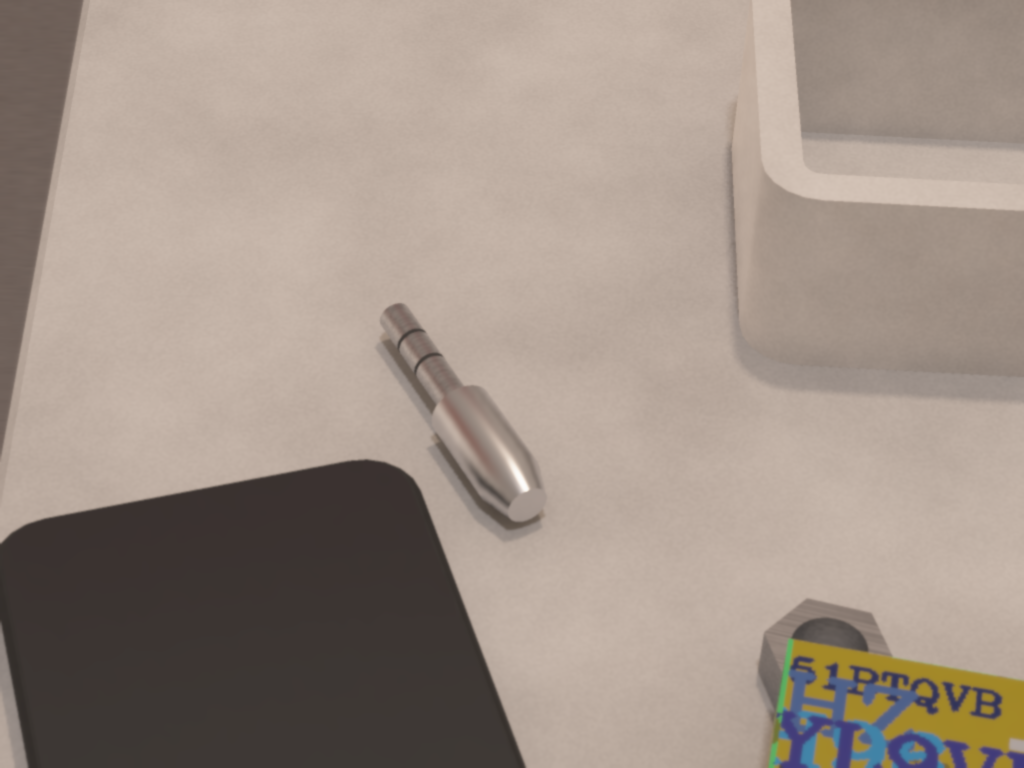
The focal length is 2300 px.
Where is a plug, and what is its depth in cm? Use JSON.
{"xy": [470, 424], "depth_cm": 41.6}
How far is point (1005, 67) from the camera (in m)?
0.48
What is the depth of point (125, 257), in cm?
46.5
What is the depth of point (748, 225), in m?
0.45
